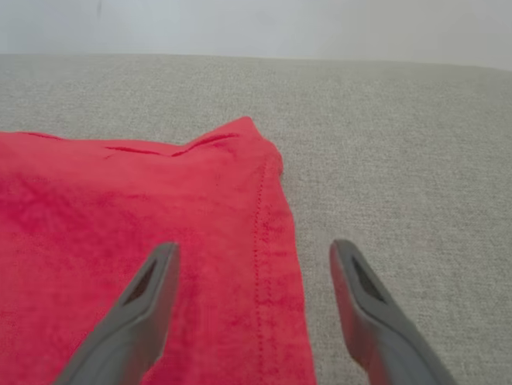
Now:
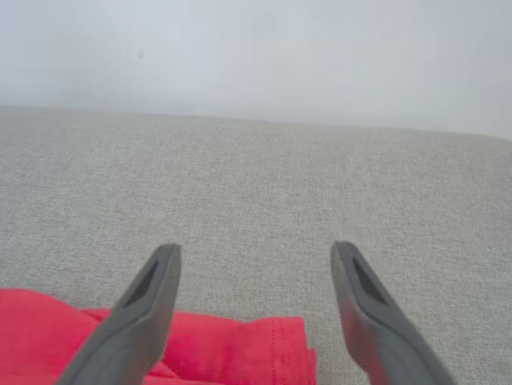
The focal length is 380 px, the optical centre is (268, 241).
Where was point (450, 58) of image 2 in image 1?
out of view
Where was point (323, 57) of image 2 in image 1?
out of view
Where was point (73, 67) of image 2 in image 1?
[18, 18]
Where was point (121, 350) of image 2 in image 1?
on the gripper
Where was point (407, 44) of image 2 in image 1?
out of view
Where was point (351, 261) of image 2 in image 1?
on the gripper
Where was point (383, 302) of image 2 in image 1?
on the gripper
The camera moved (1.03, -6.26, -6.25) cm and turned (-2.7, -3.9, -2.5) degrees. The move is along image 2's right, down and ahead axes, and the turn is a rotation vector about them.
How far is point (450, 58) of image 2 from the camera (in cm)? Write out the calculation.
Same point in image 1: out of view, so can't triangulate
Depth ~ 43.6 cm
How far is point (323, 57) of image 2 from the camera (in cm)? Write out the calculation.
Same point in image 1: out of view, so can't triangulate
Depth ~ 45.6 cm
